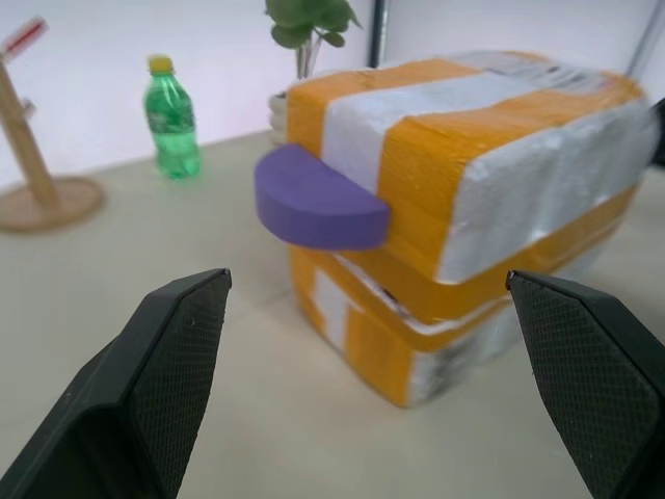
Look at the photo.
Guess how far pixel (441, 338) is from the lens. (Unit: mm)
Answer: about 247 millimetres
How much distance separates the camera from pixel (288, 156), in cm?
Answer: about 26.0 centimetres
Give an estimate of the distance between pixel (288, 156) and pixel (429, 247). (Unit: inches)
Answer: about 4.3 inches
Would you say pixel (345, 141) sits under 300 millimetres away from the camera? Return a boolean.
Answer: true
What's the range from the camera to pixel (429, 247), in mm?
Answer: about 207 millimetres
